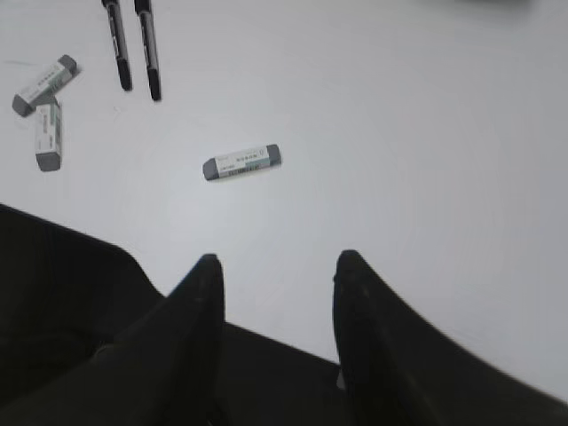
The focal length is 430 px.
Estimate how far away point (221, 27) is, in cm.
40.6
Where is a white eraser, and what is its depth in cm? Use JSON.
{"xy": [48, 122], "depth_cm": 35.5}
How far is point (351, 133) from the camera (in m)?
0.376
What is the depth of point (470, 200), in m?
0.359
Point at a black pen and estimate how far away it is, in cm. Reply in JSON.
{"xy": [154, 73], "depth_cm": 37.8}
